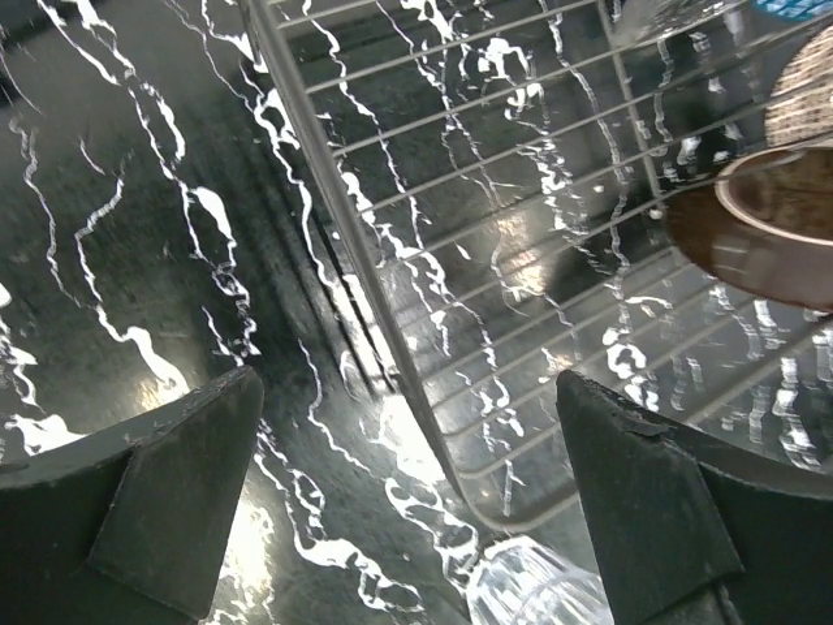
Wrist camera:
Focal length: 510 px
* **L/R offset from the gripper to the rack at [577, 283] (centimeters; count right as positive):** 10.1
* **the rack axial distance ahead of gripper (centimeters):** 14.1
